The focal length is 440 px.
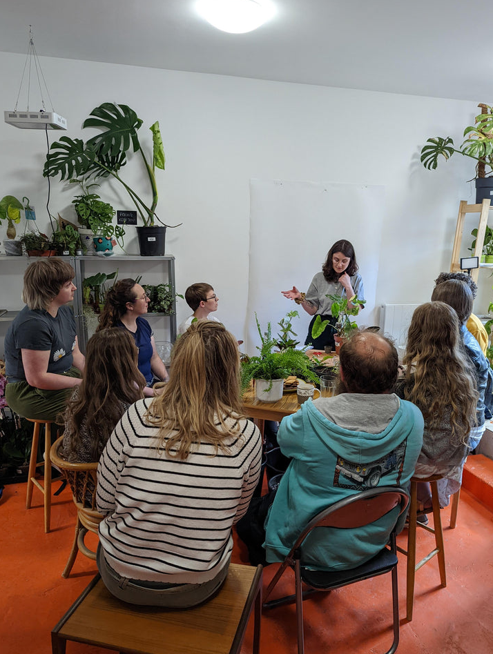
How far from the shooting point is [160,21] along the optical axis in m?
2.67

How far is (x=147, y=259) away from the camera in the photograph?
3480 millimetres

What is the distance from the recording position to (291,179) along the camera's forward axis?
3.98 metres

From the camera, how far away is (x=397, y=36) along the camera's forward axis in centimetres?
277

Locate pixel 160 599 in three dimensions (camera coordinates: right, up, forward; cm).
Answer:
(-24, -76, 123)

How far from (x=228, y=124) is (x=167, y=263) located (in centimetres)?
128

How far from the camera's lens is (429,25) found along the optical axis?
260cm

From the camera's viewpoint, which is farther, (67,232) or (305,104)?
(305,104)

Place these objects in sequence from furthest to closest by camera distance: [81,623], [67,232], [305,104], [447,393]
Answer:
[305,104], [67,232], [447,393], [81,623]

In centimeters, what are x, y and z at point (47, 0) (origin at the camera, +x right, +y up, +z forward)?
(-107, 176, 242)

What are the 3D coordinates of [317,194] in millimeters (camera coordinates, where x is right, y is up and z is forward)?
(648, 1213, 4056)

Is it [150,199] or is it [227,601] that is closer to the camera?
[227,601]

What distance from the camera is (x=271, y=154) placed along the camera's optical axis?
390cm

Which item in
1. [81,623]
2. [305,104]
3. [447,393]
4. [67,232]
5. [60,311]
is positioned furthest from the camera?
[305,104]

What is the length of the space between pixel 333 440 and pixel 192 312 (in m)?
2.79

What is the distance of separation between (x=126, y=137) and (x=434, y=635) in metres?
3.61

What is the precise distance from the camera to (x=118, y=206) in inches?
144

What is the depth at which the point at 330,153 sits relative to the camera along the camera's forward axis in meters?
4.01

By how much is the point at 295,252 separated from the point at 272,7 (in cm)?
200

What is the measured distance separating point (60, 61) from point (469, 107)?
358 cm

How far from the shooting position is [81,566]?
2.08 metres

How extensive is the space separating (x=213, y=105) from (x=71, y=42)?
1128 mm

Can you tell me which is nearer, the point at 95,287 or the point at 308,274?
the point at 95,287
